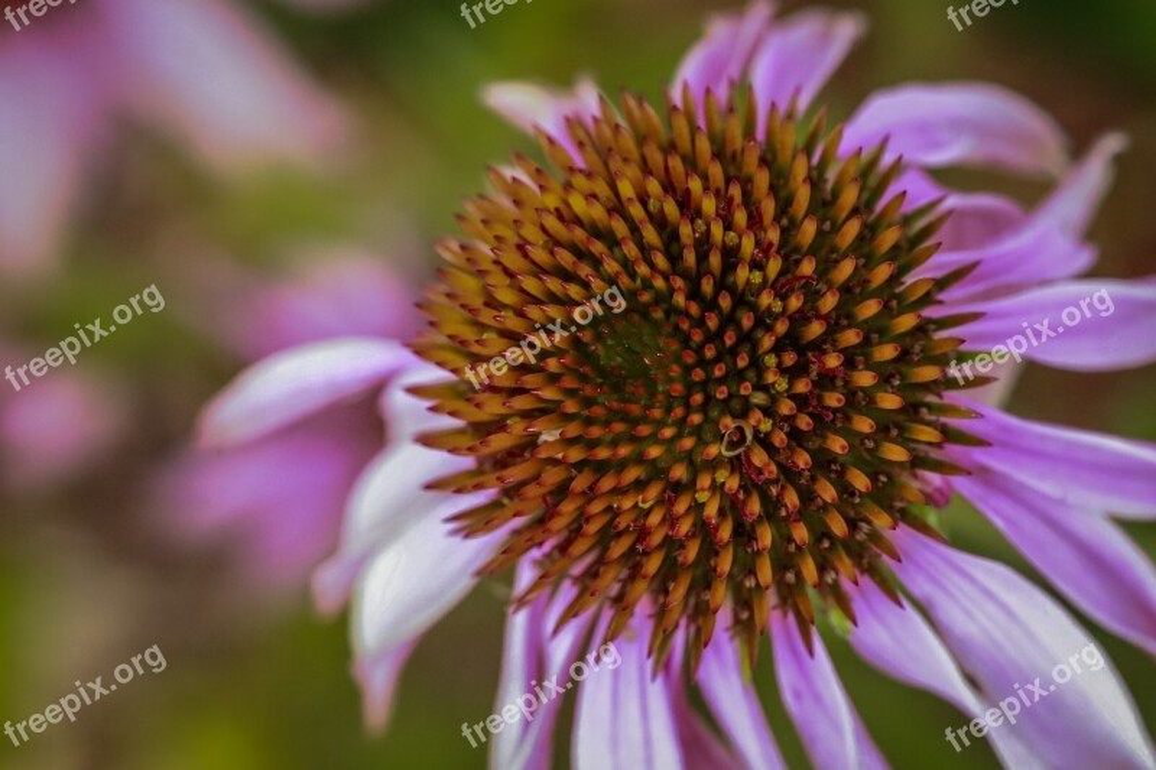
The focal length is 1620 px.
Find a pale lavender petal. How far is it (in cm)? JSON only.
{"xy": [395, 484], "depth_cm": 11.8}
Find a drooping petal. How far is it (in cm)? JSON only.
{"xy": [958, 129], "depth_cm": 11.7}
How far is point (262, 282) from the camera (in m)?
0.154
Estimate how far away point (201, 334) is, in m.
0.156
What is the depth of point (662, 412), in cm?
10.6
